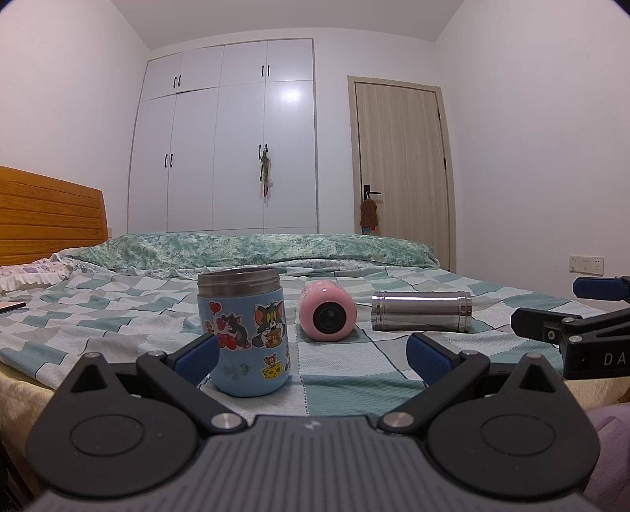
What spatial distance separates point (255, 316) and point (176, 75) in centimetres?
305.5

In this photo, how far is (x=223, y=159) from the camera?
2.328 metres

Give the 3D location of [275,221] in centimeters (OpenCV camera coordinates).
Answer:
(-32.0, -33.6, 237.9)

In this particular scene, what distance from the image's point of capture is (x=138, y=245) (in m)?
1.244

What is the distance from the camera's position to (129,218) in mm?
2319

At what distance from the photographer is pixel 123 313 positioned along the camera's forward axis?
539 mm

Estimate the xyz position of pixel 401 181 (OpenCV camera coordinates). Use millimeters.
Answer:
(750, -703, 2404)

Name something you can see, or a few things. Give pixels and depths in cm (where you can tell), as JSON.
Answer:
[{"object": "bed", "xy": [118, 315]}, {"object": "folded green quilt", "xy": [256, 251], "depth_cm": 120.8}, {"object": "blue cartoon cup", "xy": [245, 330], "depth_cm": 23.9}]

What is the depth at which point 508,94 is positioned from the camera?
1501 millimetres

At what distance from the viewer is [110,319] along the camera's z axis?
0.435 metres

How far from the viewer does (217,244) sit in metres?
1.303

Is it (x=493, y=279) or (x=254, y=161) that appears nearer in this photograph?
(x=493, y=279)

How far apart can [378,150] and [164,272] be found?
2.019 m

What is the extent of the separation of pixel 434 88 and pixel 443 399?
3106 millimetres

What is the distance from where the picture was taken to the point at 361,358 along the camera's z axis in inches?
13.06

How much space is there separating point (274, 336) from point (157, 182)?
2.604 meters

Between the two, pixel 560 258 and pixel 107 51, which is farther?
pixel 107 51

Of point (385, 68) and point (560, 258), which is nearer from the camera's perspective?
point (560, 258)
